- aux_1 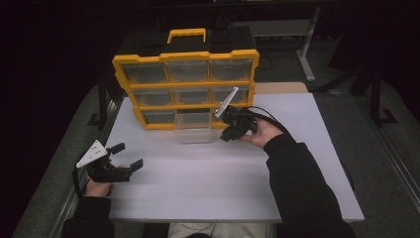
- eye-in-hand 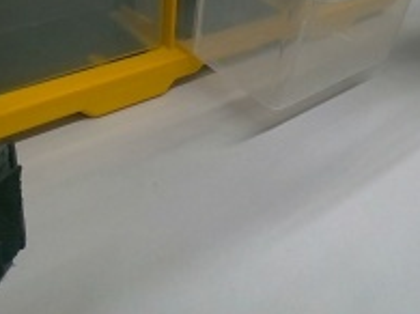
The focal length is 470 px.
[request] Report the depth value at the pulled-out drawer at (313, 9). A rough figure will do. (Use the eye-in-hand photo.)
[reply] approx. 8 in
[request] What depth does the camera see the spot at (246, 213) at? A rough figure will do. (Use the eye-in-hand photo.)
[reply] approx. 9 in
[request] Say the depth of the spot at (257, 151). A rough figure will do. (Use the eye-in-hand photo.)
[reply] approx. 10 in
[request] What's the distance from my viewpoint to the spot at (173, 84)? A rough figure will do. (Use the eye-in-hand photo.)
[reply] approx. 12 in
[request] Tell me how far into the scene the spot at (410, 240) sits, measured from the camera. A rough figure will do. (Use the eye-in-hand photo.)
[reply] approx. 9 in
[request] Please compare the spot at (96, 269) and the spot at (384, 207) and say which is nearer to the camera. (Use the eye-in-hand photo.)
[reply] the spot at (96, 269)
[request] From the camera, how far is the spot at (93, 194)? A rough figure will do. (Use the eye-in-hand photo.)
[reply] approx. 9 in
